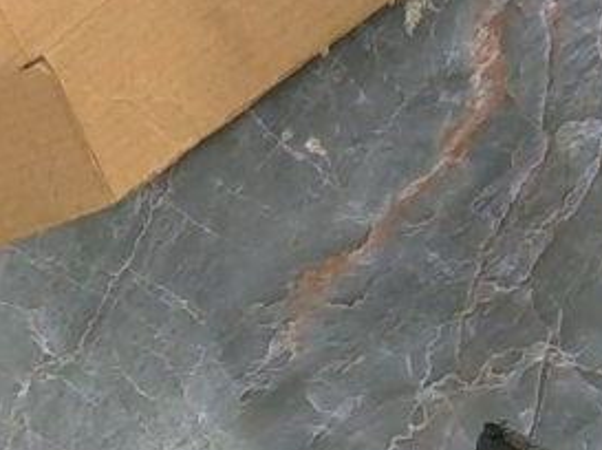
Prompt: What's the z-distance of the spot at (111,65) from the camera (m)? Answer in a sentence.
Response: The camera sees the spot at (111,65) at a depth of 0.215 m.

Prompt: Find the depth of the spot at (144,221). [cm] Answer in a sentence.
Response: The camera sees the spot at (144,221) at a depth of 21.5 cm.

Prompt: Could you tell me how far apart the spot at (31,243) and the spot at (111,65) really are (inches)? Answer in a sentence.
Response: The 3D distance between the spot at (31,243) and the spot at (111,65) comes to 2.0 in.

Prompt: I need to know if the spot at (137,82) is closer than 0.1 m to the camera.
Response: No.

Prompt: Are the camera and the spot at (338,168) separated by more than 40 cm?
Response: No.

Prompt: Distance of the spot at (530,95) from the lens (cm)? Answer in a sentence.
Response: The spot at (530,95) has a depth from the camera of 19.8 cm.

